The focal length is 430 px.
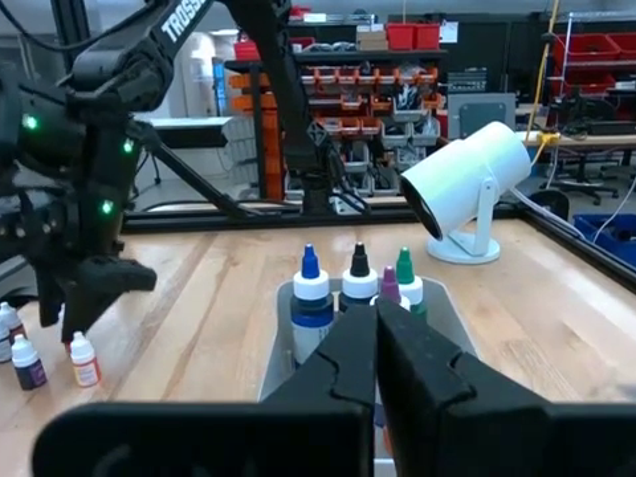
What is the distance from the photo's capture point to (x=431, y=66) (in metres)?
2.17

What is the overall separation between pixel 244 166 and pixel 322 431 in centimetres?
300.8

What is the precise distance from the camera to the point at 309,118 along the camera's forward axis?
2.258ft

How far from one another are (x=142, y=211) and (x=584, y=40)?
3.97m

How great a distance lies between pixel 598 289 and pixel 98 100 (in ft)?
1.84

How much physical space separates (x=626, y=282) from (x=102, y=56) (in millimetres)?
612

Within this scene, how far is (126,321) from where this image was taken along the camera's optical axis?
0.48 m

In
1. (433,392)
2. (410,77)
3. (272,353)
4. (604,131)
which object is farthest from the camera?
(604,131)

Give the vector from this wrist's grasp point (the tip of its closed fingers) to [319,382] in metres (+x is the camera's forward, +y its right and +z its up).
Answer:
(-0.045, -0.014, -0.002)

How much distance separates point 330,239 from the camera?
70.4cm

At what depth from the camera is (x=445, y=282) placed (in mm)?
534

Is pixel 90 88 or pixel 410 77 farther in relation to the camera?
pixel 410 77

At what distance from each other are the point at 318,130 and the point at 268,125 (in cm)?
198.6

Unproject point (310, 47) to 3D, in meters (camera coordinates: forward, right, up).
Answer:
(2.236, -0.036, 0.995)

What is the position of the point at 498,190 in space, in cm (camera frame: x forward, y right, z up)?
(55.5, 23.7, 6.3)

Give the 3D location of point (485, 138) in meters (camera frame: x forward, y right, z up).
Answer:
(0.557, 0.220, 0.131)

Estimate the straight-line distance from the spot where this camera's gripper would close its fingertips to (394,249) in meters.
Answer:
0.55

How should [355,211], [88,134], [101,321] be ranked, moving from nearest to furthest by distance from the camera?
[88,134], [101,321], [355,211]

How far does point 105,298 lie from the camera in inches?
15.65

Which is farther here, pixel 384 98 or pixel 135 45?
pixel 384 98

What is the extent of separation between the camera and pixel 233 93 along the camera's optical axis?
8.922ft

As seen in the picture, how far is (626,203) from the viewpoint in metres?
3.16

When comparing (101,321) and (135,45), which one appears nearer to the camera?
(135,45)

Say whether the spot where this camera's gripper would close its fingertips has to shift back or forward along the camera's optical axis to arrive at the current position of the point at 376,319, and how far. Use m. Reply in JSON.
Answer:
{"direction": "back", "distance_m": 0.018}

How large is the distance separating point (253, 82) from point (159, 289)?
215.6cm

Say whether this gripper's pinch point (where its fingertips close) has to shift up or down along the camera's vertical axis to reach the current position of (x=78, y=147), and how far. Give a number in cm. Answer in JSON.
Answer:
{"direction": "up", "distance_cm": 9.5}

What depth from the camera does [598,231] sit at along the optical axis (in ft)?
7.92
